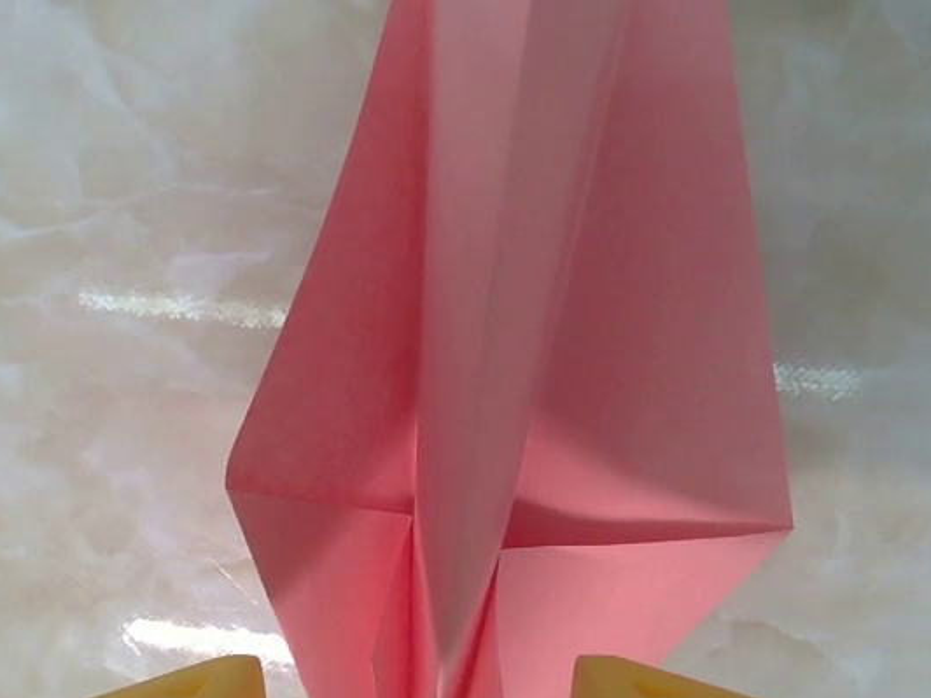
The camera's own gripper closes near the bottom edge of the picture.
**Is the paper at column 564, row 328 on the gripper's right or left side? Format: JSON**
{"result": "right"}

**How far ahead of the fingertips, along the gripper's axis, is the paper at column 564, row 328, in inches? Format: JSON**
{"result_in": 1.9}

